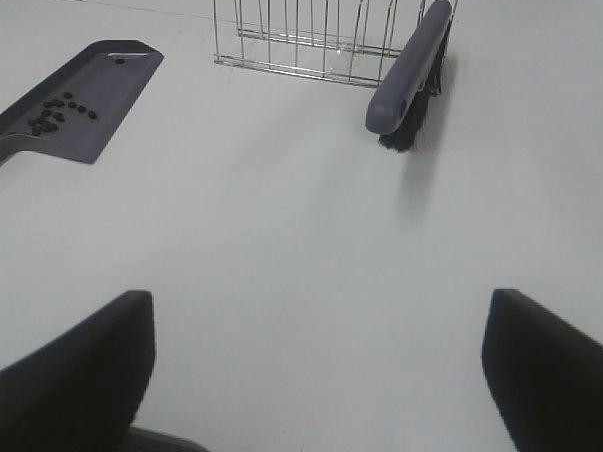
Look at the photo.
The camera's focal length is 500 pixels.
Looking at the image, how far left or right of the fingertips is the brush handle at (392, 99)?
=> 6.6 cm right.
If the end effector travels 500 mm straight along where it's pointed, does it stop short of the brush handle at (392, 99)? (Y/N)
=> N.
